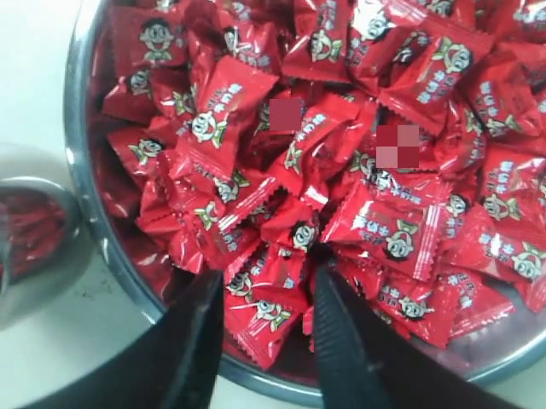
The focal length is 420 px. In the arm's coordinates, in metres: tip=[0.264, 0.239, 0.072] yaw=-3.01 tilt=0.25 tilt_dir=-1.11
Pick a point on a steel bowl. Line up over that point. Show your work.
Steel bowl: pixel (497, 351)
Going straight down, the gripper lands at: (277, 254)
Error right in the image: about 0.091 m
Error up in the image: about -0.040 m
Image right, in the arm's axes = (cos(yaw), sin(yaw)) = (cos(-3.01), sin(-3.01)) = (-0.991, -0.131)
Image up, in the arm's axes = (-sin(yaw), cos(yaw)) = (0.131, -0.991)
Move = error right * image right + error up * image up = 0.091 * (-0.991, -0.131) + (-0.040) * (0.131, -0.991) = (-0.095, 0.028) m
New position = tip + move = (0.264, 0.239) + (-0.095, 0.028) = (0.169, 0.267) m
Length of the move = sqrt((-0.095)^2 + 0.028^2) = 0.099 m
Lined up already (within 0.02 m)? 0.099 >= 0.02, so no
